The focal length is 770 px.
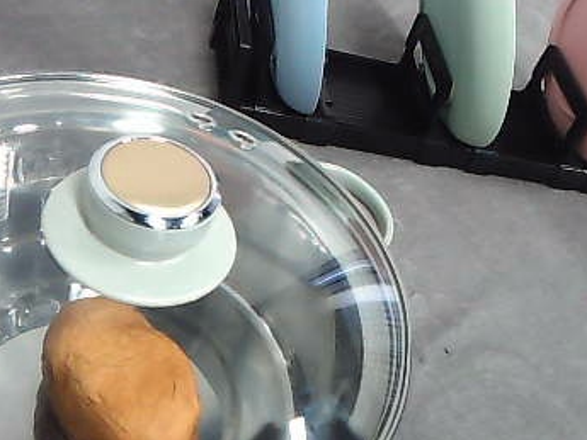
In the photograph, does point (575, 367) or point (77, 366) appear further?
point (575, 367)

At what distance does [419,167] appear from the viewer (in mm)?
670

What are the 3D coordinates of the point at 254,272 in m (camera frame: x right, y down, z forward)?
(-0.021, 0.029, 0.420)

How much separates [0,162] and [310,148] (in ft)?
1.016

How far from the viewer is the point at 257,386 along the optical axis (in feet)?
1.364

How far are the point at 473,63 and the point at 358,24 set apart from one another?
23.2 cm

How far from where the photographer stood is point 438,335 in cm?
53.7

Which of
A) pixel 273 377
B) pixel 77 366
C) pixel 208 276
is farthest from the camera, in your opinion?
pixel 273 377

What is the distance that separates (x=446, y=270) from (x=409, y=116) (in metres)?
0.170

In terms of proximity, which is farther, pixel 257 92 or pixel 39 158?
pixel 257 92

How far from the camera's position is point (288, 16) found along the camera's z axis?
54.3 centimetres

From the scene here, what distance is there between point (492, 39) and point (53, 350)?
408 millimetres

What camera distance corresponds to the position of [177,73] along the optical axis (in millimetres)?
656

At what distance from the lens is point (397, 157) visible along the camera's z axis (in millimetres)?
669

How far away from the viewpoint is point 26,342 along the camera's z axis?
0.406 m

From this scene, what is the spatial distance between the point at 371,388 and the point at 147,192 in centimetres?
13.0

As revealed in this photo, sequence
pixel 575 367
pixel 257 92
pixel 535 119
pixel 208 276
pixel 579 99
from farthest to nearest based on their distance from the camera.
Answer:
pixel 535 119 → pixel 579 99 → pixel 257 92 → pixel 575 367 → pixel 208 276

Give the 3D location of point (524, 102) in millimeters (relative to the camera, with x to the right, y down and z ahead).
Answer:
(224, -114, 750)

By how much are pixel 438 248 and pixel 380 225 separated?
198 millimetres

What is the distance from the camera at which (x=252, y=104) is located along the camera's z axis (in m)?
0.616

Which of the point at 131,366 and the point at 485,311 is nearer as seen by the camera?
the point at 131,366

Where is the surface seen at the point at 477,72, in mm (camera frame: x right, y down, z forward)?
(144, -116, 608)

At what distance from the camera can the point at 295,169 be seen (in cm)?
38.9
